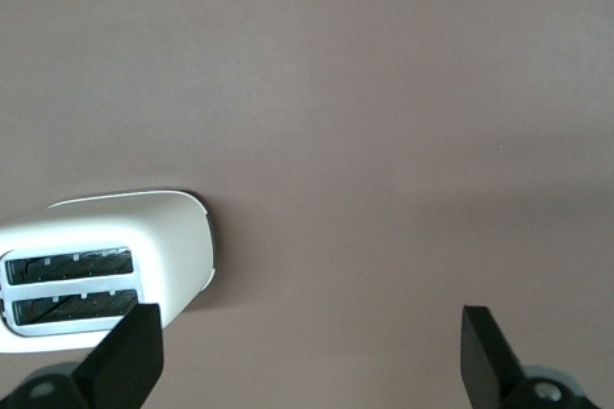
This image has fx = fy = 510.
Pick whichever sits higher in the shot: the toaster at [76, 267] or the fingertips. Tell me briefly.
The toaster at [76, 267] is higher in the shot.

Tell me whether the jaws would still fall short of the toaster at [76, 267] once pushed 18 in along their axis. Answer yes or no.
no

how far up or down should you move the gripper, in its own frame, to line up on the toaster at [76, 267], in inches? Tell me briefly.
Move 3.7 in down.

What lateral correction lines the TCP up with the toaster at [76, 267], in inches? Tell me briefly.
Approximately 10.3 in left.

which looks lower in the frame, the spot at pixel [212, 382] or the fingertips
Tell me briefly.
The spot at pixel [212, 382] is lower in the frame.

